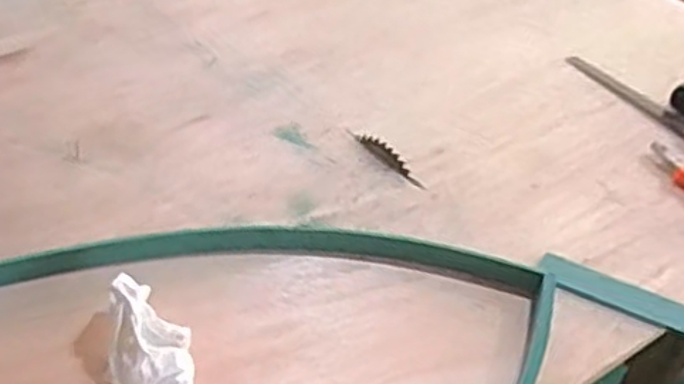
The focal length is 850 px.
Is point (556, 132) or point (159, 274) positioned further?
point (556, 132)

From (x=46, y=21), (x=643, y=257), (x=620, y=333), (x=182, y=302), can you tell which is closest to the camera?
(x=182, y=302)

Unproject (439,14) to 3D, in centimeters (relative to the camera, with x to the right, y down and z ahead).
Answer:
(17.0, -32.4, 162.7)

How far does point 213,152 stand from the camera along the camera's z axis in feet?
3.876

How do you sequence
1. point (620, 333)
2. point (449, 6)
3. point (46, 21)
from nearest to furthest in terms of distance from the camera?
point (620, 333) → point (46, 21) → point (449, 6)

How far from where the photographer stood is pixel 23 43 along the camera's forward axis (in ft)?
4.226

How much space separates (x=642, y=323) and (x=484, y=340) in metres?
0.220

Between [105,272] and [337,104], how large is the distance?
53.6cm

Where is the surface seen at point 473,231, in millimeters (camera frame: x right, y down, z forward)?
(168, 54, 1170)

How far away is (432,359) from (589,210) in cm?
40.9

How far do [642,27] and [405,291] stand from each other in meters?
0.938

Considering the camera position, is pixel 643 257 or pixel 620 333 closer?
pixel 620 333

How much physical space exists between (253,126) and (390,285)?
14.19 inches

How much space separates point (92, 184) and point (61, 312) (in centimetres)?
25.3

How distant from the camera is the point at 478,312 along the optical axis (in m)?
1.014

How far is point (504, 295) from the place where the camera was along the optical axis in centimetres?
104.5

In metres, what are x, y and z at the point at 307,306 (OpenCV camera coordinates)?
(-0.042, 0.130, 0.967)

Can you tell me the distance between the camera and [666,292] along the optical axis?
3.727ft

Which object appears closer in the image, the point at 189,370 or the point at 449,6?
the point at 189,370

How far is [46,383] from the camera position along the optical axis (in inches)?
31.90

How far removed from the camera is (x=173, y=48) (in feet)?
4.497

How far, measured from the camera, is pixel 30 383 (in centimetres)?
80.5

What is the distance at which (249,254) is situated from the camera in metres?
1.011
